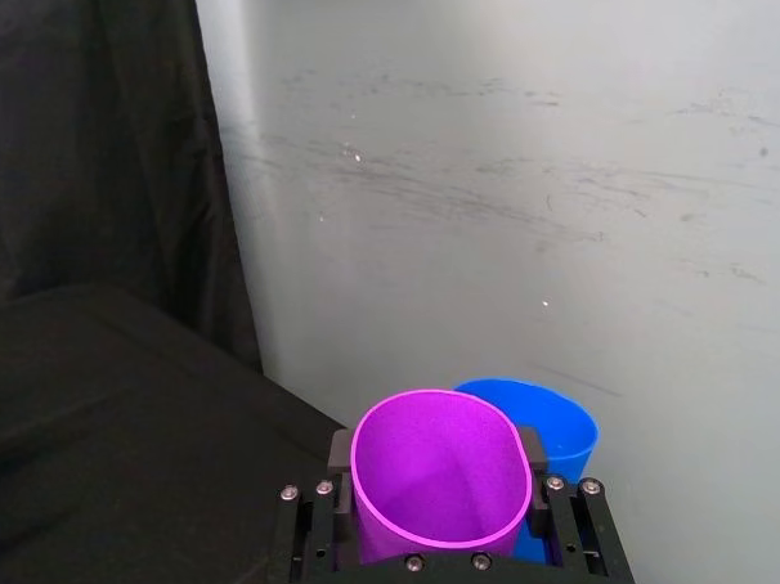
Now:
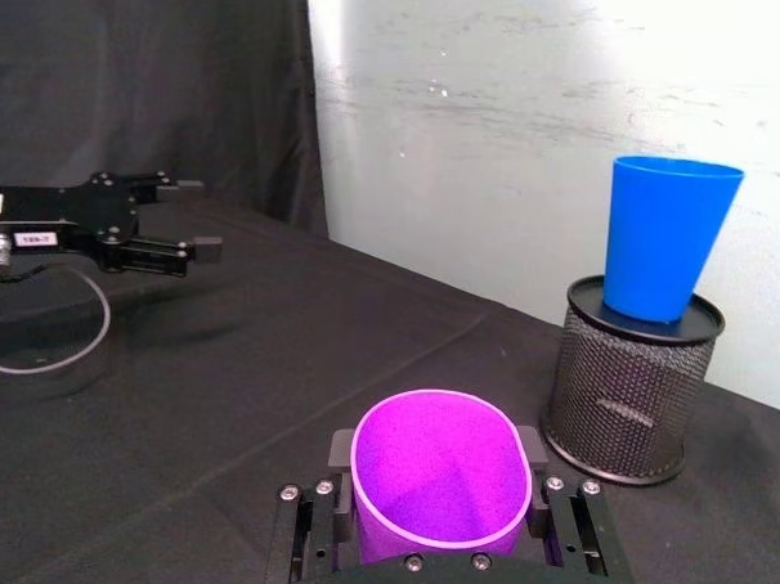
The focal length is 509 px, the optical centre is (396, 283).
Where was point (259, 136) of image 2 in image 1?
[159, 209]
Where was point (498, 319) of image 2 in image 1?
hidden
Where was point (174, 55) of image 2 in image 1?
[43, 134]
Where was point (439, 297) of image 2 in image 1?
[315, 447]
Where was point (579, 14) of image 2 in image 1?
[487, 84]
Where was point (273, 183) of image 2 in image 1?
[181, 256]
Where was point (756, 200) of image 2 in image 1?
[684, 299]
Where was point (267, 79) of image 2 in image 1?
[162, 147]
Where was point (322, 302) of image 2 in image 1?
[173, 466]
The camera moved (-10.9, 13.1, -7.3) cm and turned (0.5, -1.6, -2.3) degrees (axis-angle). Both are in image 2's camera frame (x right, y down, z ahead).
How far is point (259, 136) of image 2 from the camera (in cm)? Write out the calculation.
Match in image 1: (159, 209)
Lens distortion: small
With the camera's turn undone = (159, 209) rotated by (-0.5, 1.6, 2.3) degrees = (179, 205)
Disparity in x = 179 - 259 = -80 px
Pixels from centre = 179 - 396 = -217 px
Depth = (focal length · move right - pixels from centre · move ahead) / disparity = (509 · (-10.9) - (-217) · (-7.3)) / (-80) = (-5548.1 - 1584.1) / (-80) = -7132.2 / (-80) = 89.2 cm
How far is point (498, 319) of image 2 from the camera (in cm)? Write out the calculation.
Match in image 1: hidden, so can't triangulate
Depth ≈ 48.0 cm
